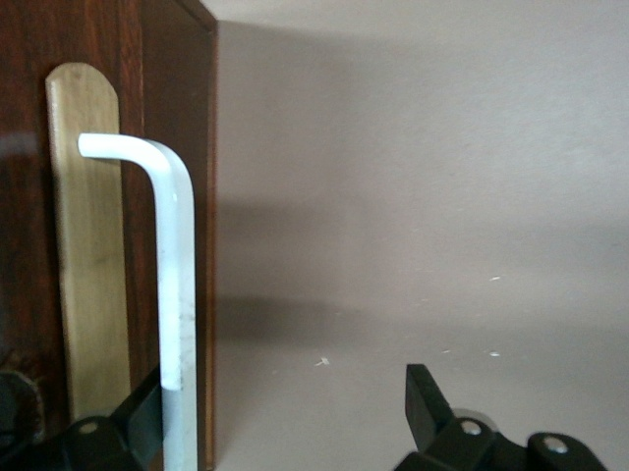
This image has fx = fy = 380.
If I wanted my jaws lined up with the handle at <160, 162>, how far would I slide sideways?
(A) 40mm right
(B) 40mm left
(B)
